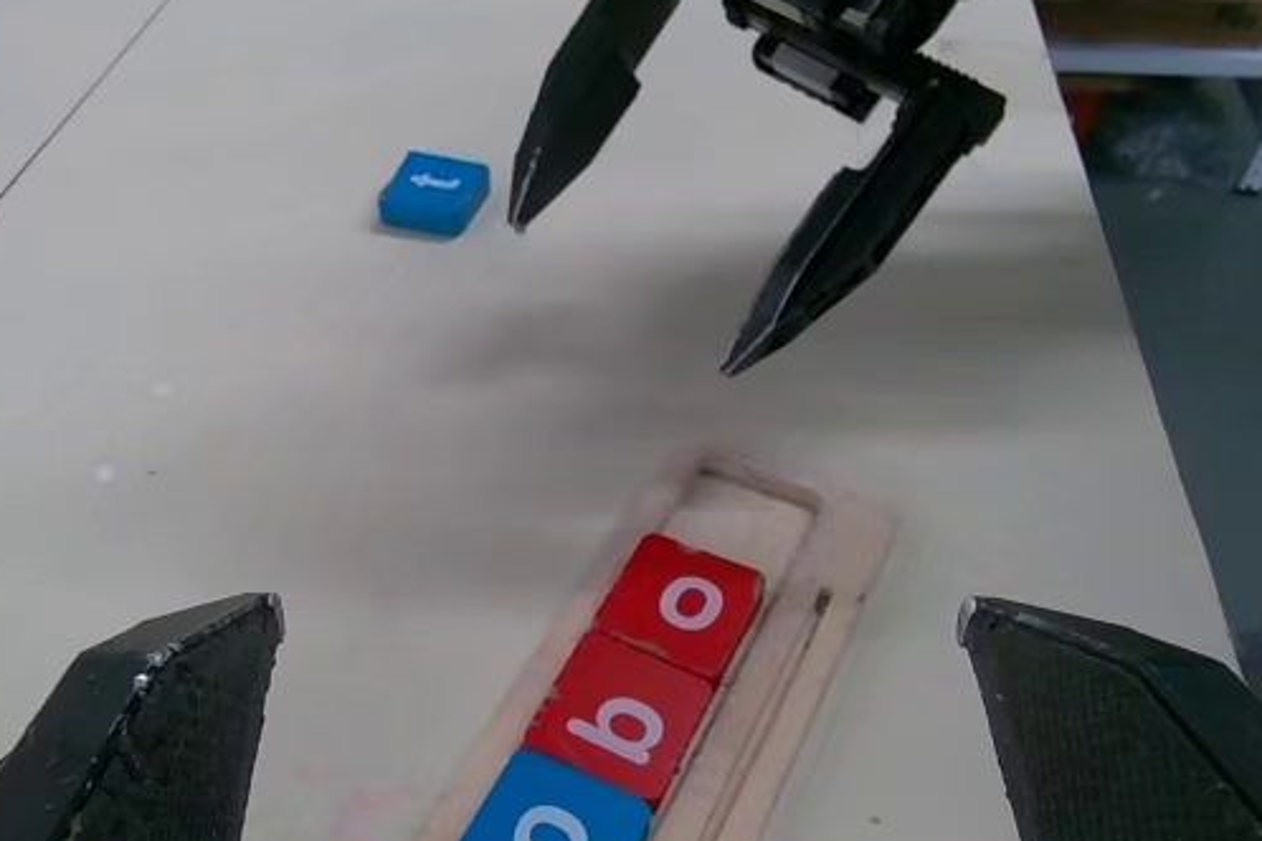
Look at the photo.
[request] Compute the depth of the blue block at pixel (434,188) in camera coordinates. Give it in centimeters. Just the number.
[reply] 31.8
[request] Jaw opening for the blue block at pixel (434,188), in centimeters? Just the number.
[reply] 3.2
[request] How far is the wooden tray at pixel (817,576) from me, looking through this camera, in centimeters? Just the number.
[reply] 22.9
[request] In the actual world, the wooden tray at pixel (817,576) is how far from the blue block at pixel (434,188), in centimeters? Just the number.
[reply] 18.0
